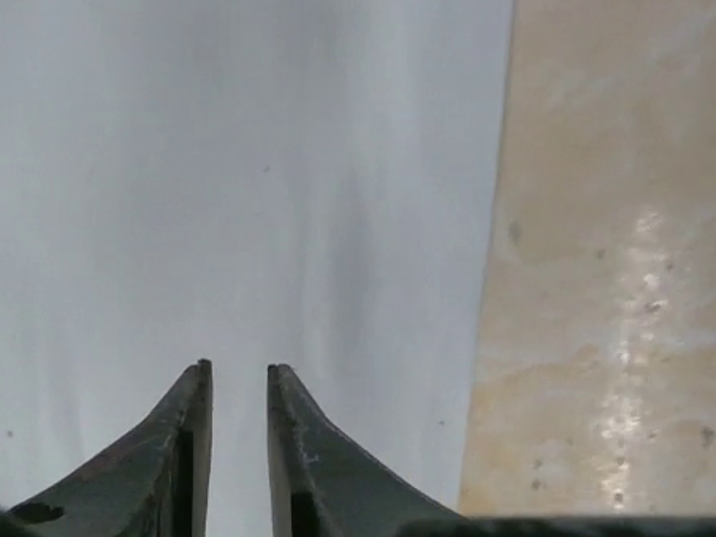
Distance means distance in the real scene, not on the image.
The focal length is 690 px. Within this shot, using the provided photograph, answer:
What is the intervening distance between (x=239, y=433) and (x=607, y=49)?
171 millimetres

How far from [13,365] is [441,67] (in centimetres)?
19.2

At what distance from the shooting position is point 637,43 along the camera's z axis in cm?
21.1

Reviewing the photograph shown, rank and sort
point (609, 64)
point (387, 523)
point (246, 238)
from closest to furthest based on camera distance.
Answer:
point (387, 523) < point (609, 64) < point (246, 238)

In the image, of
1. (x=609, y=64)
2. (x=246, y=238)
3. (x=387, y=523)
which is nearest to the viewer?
(x=387, y=523)

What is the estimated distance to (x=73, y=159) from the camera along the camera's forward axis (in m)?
0.24

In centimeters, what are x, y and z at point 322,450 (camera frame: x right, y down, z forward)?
(-0.5, 2.5, 9.5)

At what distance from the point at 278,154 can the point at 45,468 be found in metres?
0.16

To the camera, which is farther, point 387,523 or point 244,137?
point 244,137

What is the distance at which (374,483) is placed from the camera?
0.09 metres

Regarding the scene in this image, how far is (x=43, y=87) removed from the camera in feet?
0.78

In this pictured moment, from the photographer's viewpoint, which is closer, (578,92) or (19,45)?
(578,92)

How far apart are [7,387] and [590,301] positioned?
215 mm

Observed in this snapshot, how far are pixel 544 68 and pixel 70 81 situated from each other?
0.521 ft

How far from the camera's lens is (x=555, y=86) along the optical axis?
21.6 cm

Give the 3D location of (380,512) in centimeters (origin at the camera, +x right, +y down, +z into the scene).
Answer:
(0.2, 2.6, 7.4)

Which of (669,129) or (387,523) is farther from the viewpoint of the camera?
(669,129)

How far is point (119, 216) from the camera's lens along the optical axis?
0.784 feet

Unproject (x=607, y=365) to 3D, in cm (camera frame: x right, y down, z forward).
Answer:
(7.6, 3.0, 22.4)

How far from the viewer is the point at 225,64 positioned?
0.23 m

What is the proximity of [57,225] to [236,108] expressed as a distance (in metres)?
0.08

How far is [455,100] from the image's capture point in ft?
0.72

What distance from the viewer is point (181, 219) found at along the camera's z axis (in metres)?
0.24
